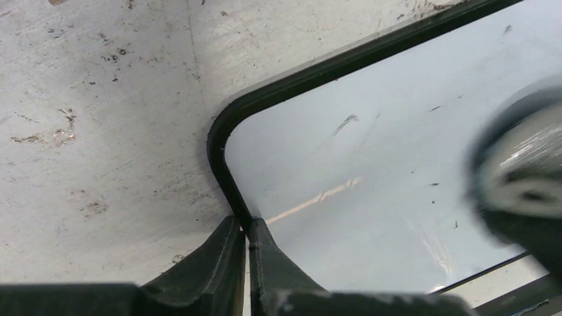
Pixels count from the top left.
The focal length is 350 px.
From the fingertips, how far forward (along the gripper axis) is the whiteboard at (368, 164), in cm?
Roughly 2.0 centimeters ahead of the tips.
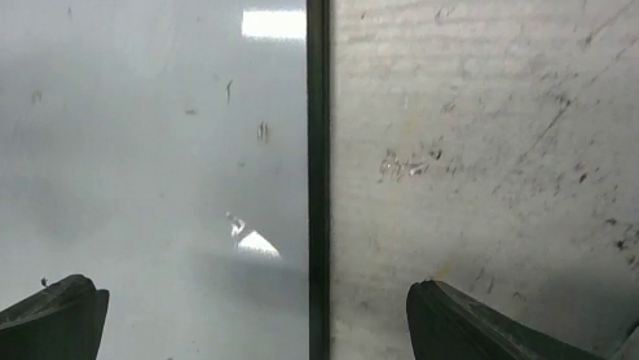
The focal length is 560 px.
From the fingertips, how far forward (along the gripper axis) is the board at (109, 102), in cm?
Roughly 8.0 centimeters ahead of the tips.
